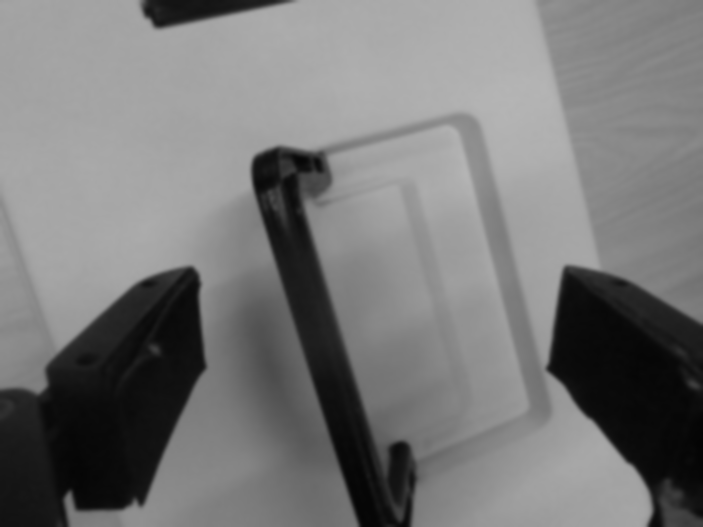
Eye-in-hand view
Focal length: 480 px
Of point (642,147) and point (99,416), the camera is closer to point (99,416).
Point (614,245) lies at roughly 0.348 metres from the camera.
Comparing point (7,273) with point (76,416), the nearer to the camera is point (76,416).
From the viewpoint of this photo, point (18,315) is 0.244 metres away.
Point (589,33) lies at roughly 0.332 metres from the camera.
